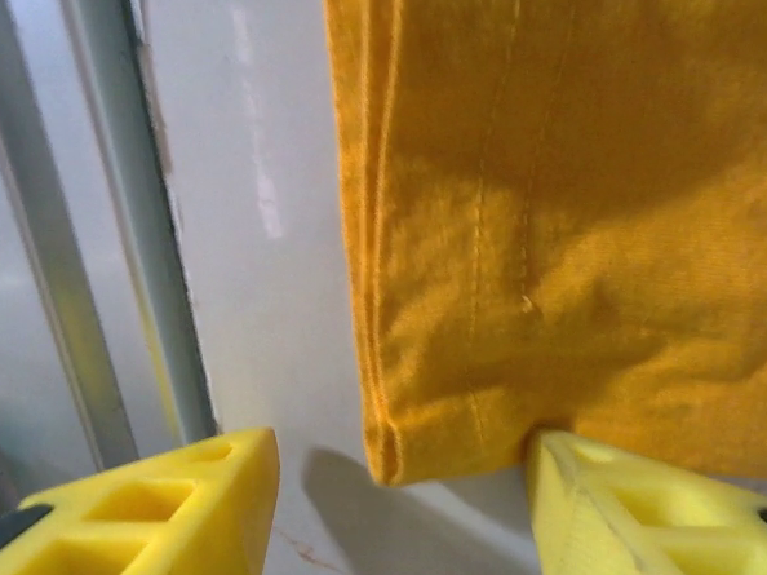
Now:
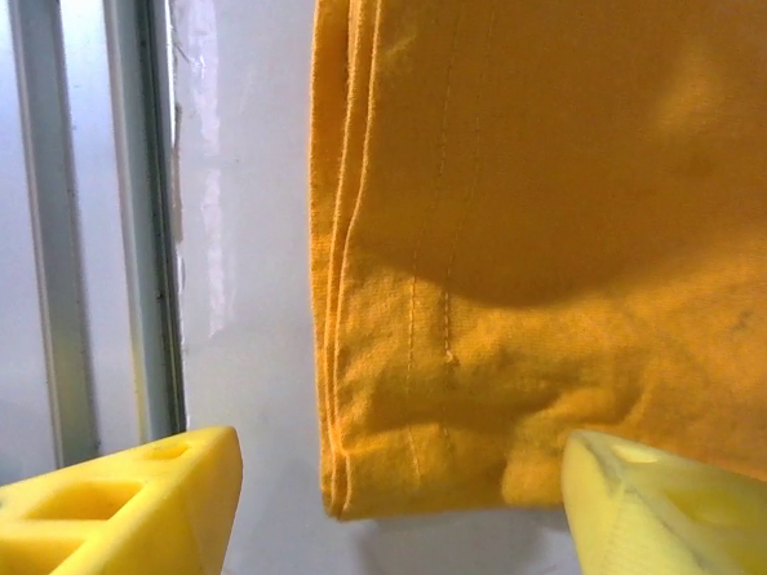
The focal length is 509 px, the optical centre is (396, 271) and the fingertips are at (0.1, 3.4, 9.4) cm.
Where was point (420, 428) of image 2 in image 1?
[484, 390]
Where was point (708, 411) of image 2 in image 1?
out of view
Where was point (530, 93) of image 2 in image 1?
out of view
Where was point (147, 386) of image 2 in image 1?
[162, 341]
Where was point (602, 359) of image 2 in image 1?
[734, 307]
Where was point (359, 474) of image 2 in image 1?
[412, 448]
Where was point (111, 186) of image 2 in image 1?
[77, 102]
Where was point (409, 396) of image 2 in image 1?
[472, 352]
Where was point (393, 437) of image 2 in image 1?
[451, 401]
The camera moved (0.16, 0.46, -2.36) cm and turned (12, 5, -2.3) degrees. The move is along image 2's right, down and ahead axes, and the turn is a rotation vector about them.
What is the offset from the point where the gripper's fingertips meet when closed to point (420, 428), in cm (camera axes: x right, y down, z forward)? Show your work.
In image 1: (484, 390)
Lens distortion: small
Corrected for the turn = (484, 390) rotated by (-12, -5, 2.3) degrees = (436, 511)
Disparity in y = 511 - 428 = 83 px
Pixels from centre = 511 - 271 = 240 px
Depth = (focal length * move down - pixels from centre * move ahead) / disparity = (509 * 0.46 - 240 * (-2.36)) / 83 = (234.14 - (-566.4)) / 83 = 800.54 / 83 = 9.6 cm
Right of the camera = (x - centre x) * depth / focal length = (420 - 396) * 9.6 / 509 = 0.5 cm
Down from the camera = (y - centre y) * depth / focal length = (428 - 271) * 9.6 / 509 = 3.0 cm
From the fingertips = (right, down, depth) - fingertips = (0.5, 3.0, 9.6) - (0.1, 3.4, 9.4) = (0.4, -0.4, 0.2) cm
Is that point where the fingertips would close? yes
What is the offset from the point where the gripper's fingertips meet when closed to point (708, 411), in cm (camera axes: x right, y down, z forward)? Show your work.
In image 1: out of view, so can't triangulate
Estimated depth ≈ 9.8 cm
Right of the camera = (x - centre x) * depth / focal length = (708 - 396) * 9.8 / 509 = 6.0 cm
Down from the camera = (y - centre y) * depth / focal length = (411 - 271) * 9.8 / 509 = 2.7 cm
From the fingertips = (right, down, depth) - fingertips = (6.0, 2.7, 9.8) - (0.1, 3.4, 9.4) = (5.9, -0.7, 0.4) cm
Is that point where the fingertips would close? no
